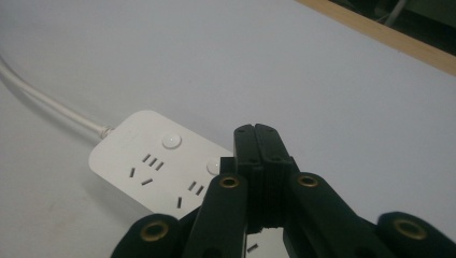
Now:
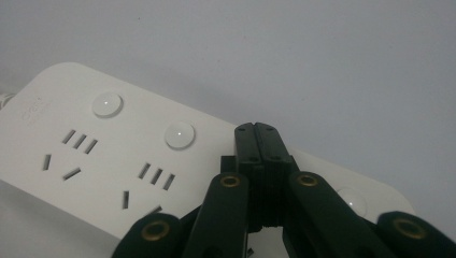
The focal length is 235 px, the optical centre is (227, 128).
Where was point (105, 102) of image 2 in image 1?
[171, 139]
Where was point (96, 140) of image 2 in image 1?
[163, 162]
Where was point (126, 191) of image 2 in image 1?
[180, 197]
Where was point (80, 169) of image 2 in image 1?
[152, 179]
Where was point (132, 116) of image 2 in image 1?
[187, 150]
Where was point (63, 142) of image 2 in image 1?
[143, 161]
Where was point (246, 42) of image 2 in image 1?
[265, 106]
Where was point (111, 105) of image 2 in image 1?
[174, 141]
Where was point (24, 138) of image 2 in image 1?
[119, 155]
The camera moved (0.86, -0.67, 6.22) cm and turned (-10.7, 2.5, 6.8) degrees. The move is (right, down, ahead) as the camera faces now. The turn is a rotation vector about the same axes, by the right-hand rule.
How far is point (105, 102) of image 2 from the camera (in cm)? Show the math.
Match in image 1: (171, 139)
Lens distortion: small
Without the rotation = (171, 139) rotated by (10.7, -2.5, -6.8) degrees = (159, 102)
Shift in x = 159 - 105 = 54 px
Pixels from centre = 159 - 227 = -68 px
Depth = (focal length * move right - pixels from centre * move ahead) / shift = (235 * 0.86 - (-68) * 6.22) / 54 = (202.1 - (-422.96)) / 54 = 625.06 / 54 = 11.6 cm
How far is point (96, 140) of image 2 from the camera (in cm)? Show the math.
Match in image 1: (163, 162)
Lens distortion: small
Without the rotation = (163, 162) rotated by (10.7, -2.5, -6.8) degrees = (155, 126)
Shift in x = 155 - 96 = 59 px
Pixels from centre = 155 - 227 = -72 px
Depth = (focal length * move right - pixels from centre * move ahead) / shift = (235 * 0.86 - (-72) * 6.22) / 59 = (202.1 - (-447.84)) / 59 = 649.94 / 59 = 11.0 cm
